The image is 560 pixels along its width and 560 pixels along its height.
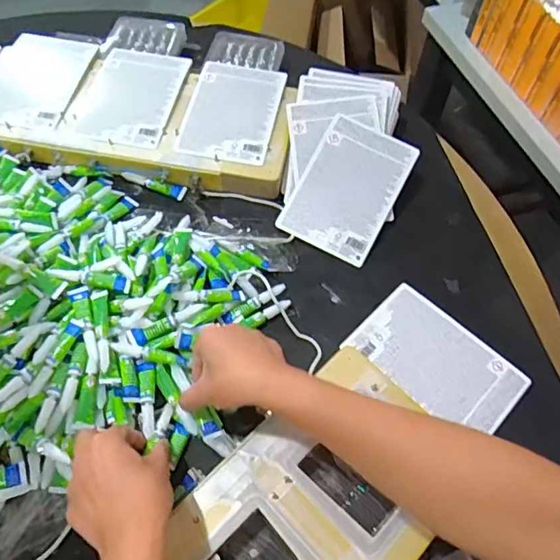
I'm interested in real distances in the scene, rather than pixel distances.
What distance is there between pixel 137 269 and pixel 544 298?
1.518 ft

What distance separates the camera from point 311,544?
1.357 feet

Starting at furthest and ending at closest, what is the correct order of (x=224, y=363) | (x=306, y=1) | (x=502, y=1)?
(x=306, y=1) → (x=502, y=1) → (x=224, y=363)

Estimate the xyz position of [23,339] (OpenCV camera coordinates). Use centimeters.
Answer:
(-24.5, 5.7, 48.1)

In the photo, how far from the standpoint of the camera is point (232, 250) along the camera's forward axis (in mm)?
584

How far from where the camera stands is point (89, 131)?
635 millimetres

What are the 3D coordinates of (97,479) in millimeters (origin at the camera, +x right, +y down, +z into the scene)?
(-138, 151, 378)

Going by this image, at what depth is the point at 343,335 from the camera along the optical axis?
550 mm

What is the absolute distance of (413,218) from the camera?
2.040 ft

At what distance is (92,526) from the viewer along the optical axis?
0.37 m

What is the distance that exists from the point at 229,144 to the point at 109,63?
222mm

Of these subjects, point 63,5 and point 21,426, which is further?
point 63,5

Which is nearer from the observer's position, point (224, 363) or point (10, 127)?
point (224, 363)

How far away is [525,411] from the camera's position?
0.54 metres

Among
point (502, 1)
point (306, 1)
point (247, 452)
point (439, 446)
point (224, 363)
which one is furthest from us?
point (306, 1)

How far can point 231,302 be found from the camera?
21.48 inches

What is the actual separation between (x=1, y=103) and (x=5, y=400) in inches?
15.77

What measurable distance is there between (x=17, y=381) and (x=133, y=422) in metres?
0.11

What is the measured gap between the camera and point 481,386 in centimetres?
52.3

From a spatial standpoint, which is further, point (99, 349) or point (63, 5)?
point (63, 5)

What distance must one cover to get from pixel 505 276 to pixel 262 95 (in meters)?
0.39

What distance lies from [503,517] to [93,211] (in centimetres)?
51.8

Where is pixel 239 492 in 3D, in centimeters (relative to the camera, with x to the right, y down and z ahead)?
(-3.5, 18.4, 43.3)
